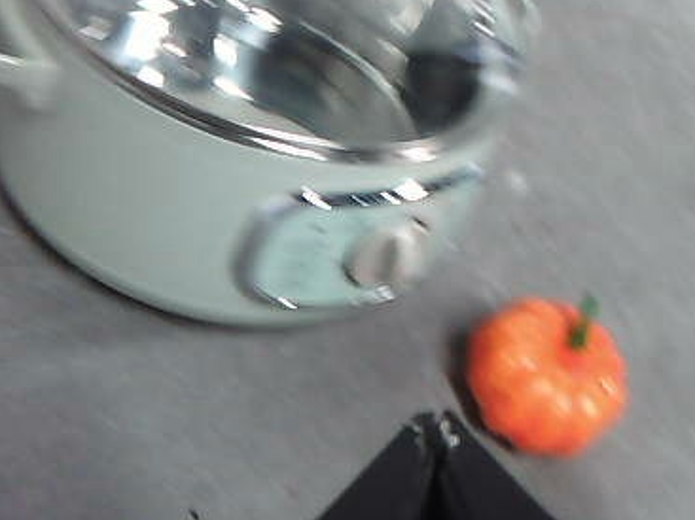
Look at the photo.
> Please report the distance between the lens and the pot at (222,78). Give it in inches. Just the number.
20.9
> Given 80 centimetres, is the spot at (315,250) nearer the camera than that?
Yes
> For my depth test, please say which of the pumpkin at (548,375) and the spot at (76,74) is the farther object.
pumpkin at (548,375)
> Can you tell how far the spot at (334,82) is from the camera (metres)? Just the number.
0.521
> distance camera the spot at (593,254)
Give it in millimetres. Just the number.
557
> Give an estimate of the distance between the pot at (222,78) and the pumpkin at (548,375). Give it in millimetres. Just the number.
265
